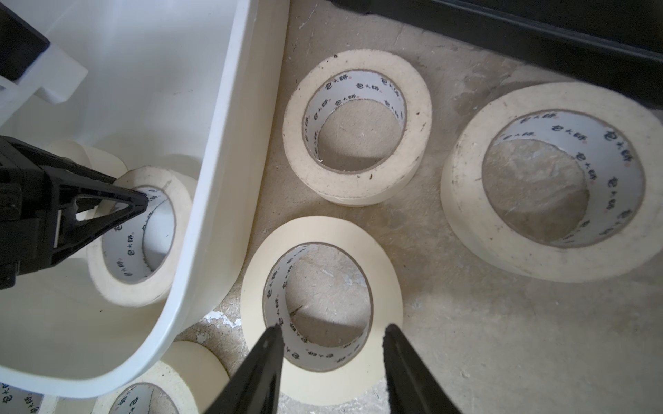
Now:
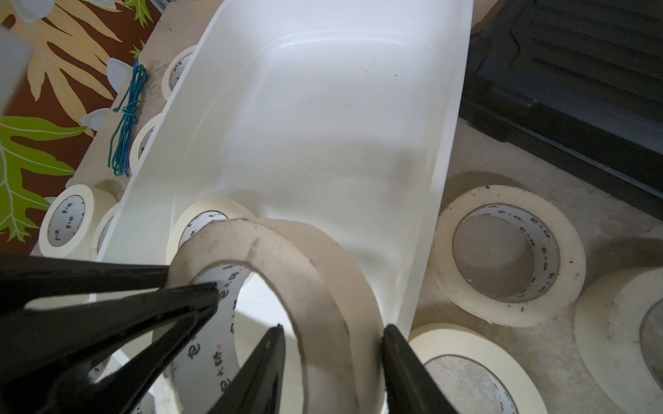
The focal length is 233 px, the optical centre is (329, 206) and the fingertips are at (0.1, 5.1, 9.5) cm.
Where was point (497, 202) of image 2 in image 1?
[345, 70]
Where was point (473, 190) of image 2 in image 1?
[321, 63]
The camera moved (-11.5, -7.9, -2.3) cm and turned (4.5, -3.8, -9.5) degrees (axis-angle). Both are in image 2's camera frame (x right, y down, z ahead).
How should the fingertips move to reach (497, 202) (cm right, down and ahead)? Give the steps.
In image 1: (345, 70)
Lens distortion: small
With the camera's turn undone = (345, 70) rotated by (-4.5, 3.8, 9.5) degrees = (380, 98)
Shift in x = 380 - 497 = -117 px
Pixels from centre = 380 - 329 = 51 px
Depth = (focal length * move right - pixels from centre * move ahead) / shift = (233 * (-11.5) - 51 * (-2.3)) / (-117) = (-2679.5 - (-117.3)) / (-117) = -2562.2 / (-117) = 21.9 cm
Right of the camera = (x - centre x) * depth / focal length = (497 - 329) * 21.9 / 233 = 15.8 cm
Down from the camera = (y - centre y) * depth / focal length = (202 - 206) * 21.9 / 233 = -0.4 cm
Offset = (right, down, depth) - fingertips = (15.8, -0.4, 21.9) - (0.1, 5.1, 9.5) = (15.7, -5.5, 12.4) cm
Between the fingers? no
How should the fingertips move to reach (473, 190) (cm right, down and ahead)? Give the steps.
In image 1: (321, 63)
Lens distortion: small
With the camera's turn undone = (321, 63) rotated by (-4.5, 3.8, 9.5) degrees = (358, 88)
Shift in x = 358 - 473 = -115 px
Pixels from centre = 358 - 329 = 29 px
Depth = (focal length * move right - pixels from centre * move ahead) / shift = (233 * (-11.5) - 29 * (-2.3)) / (-115) = (-2679.5 - (-66.7)) / (-115) = -2612.8 / (-115) = 22.7 cm
Right of the camera ≈ 14.0 cm
Down from the camera ≈ -1.4 cm
Offset = (right, down, depth) - fingertips = (14.0, -1.4, 22.7) - (0.1, 5.1, 9.5) = (13.9, -6.5, 13.2) cm
Between the fingers? no
